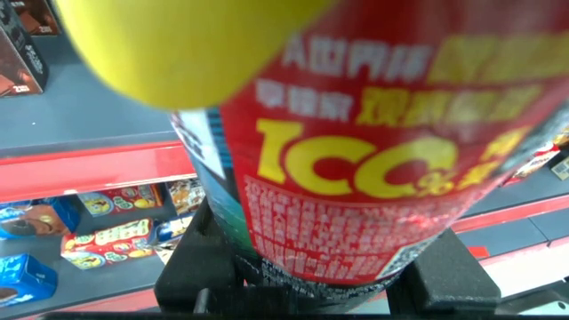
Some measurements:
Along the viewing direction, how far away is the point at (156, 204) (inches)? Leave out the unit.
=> 24.2
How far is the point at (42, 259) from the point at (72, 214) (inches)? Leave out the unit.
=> 3.7
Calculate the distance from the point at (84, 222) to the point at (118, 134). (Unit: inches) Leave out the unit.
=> 17.3
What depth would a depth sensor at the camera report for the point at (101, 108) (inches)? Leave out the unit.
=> 10.7
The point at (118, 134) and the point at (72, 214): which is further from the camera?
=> point at (72, 214)
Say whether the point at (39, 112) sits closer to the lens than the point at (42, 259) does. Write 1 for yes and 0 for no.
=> 1
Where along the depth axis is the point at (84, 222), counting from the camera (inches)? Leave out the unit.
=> 22.8
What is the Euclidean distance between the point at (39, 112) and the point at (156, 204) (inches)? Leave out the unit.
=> 15.0
